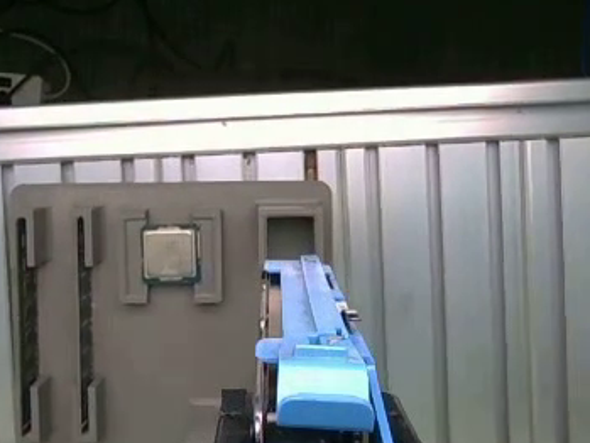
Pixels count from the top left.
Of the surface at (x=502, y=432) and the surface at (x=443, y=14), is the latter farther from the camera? Yep
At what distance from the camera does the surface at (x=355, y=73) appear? 1.26 metres
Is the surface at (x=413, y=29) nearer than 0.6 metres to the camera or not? Nope
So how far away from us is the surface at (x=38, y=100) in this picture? 1.23 metres
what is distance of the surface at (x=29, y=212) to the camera 0.40 metres
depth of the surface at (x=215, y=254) 0.42 metres
